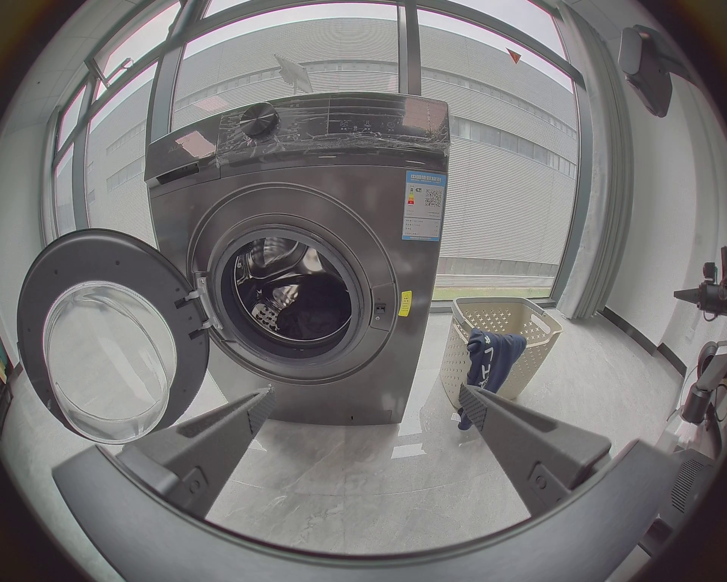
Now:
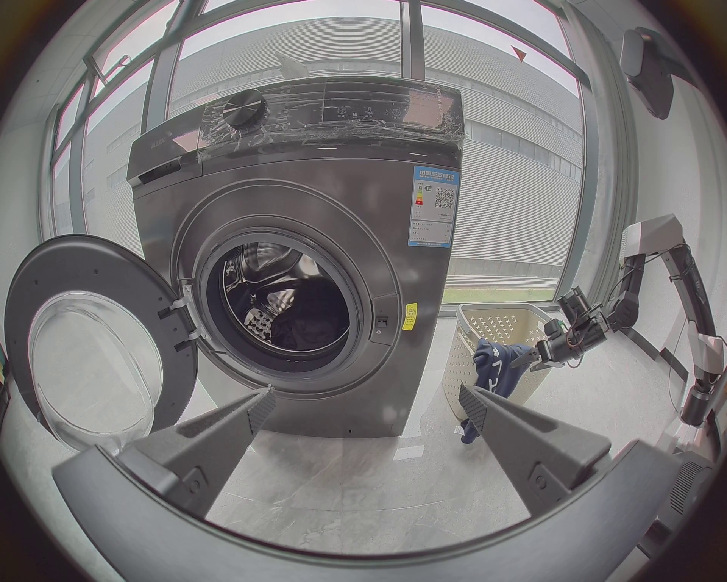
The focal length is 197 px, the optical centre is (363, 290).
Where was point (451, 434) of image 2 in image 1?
[449, 422]
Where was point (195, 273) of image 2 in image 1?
[210, 266]
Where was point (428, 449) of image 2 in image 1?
[427, 436]
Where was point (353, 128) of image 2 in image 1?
[354, 139]
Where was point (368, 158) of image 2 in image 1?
[367, 165]
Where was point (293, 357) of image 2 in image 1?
[298, 345]
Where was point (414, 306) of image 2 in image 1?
[408, 294]
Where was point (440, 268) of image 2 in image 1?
[432, 260]
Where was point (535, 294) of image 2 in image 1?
[535, 293]
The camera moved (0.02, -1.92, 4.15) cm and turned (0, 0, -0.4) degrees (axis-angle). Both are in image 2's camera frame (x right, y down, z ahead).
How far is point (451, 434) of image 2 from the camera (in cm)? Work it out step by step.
Same point in image 1: (449, 422)
Lens distortion: too large to triangulate
Estimated depth ~ 53.1 cm
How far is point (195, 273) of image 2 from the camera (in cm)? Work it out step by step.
Same point in image 1: (210, 266)
Lens distortion: too large to triangulate
Estimated depth ~ 29.5 cm
